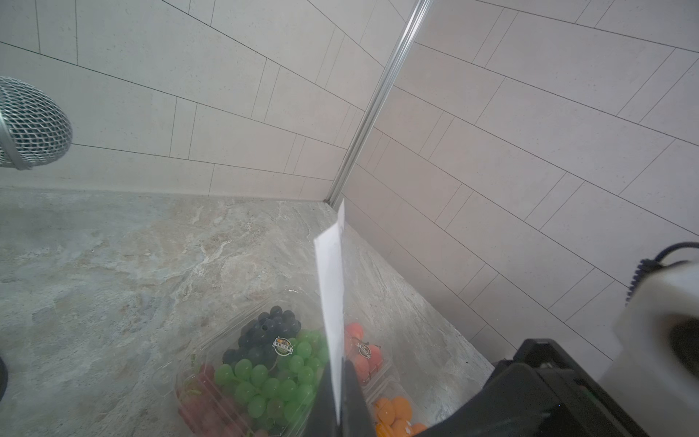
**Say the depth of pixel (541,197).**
Looks like 55.9 cm.

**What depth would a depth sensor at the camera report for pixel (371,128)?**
81.6 cm.

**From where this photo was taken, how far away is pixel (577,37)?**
Maybe 50.7 cm.

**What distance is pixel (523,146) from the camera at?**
Its depth is about 57.3 cm.

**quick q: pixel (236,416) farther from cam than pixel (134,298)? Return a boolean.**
False

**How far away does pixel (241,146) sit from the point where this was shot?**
Looks like 60.9 cm.

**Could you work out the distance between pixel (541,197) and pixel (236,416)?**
It's about 69.4 cm.

